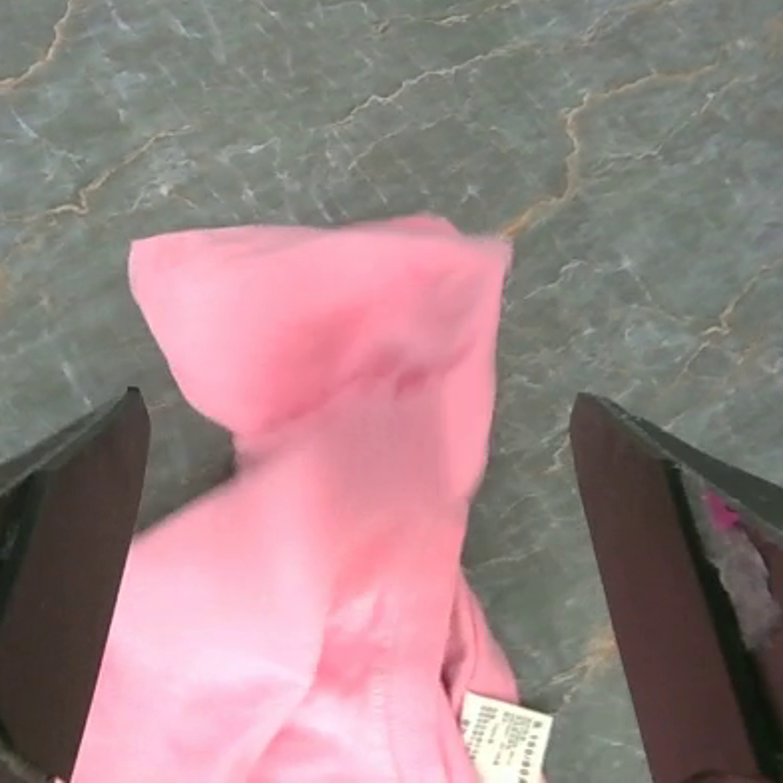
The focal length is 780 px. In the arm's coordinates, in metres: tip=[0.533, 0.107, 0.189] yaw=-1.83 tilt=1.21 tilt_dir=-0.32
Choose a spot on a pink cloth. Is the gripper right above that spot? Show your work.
Pink cloth: pixel (299, 638)
Going straight down, the gripper lands at: (306, 492)
Error right in the picture ≈ -0.001 m
Error up in the picture ≈ -0.049 m
Picture right, in the arm's axes = (cos(yaw), sin(yaw)) = (cos(-1.83), sin(-1.83)) = (-0.256, -0.967)
Picture up, in the arm's axes = (-sin(yaw), cos(yaw)) = (0.967, -0.256)
Move = error right * picture right + error up * picture up = -0.001 * (-0.256, -0.967) + (-0.049) * (0.967, -0.256) = (-0.047, 0.014) m
New position = tip + move = (0.533, 0.107) + (-0.047, 0.014) = (0.486, 0.121) m
Distance to move = sqrt((-0.047)^2 + 0.014^2) = 0.049 m
Lined up (within 0.02 m)? 0.049 >= 0.02, so no
